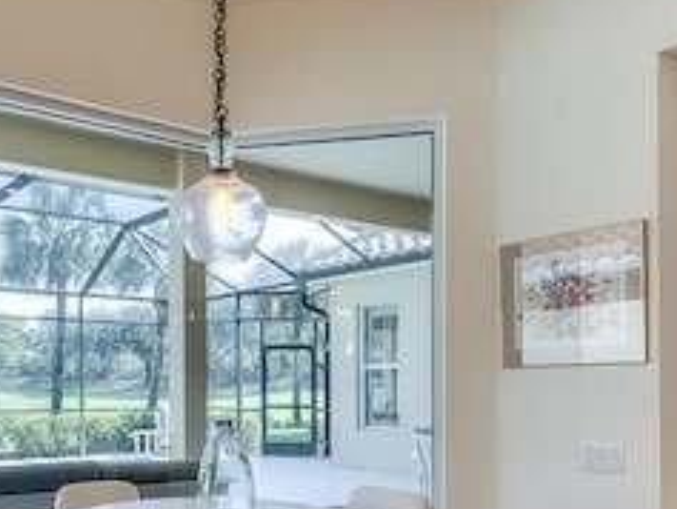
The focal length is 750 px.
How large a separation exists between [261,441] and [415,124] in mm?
2178

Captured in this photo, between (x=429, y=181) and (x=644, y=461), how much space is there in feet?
5.34

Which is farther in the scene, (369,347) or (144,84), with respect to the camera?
(369,347)

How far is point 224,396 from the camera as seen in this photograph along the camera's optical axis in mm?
4034

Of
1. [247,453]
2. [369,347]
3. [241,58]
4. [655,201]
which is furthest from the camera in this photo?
[369,347]

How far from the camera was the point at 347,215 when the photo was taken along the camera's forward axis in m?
4.47

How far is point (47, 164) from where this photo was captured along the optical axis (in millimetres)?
3561

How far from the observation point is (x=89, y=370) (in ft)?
11.8

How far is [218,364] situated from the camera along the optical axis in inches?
158

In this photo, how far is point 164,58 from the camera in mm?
3820

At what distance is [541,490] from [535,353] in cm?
62

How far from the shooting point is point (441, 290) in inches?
153

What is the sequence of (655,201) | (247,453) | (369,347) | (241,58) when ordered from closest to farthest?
1. (247,453)
2. (655,201)
3. (241,58)
4. (369,347)

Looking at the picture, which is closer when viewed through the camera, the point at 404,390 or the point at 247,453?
the point at 247,453

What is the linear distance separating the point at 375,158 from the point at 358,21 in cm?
68

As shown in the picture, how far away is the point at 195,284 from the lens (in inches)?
156

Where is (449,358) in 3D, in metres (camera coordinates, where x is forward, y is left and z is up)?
(3.80, -0.50, -0.52)

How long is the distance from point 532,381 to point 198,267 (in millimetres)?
1699

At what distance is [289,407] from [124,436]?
177 centimetres

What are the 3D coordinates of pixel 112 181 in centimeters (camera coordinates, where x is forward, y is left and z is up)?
(381, 116, 37)

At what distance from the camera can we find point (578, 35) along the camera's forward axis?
378 cm

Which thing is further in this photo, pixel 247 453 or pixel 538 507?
pixel 538 507

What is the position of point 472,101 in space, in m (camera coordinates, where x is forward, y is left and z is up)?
(4.00, -0.57, 0.68)
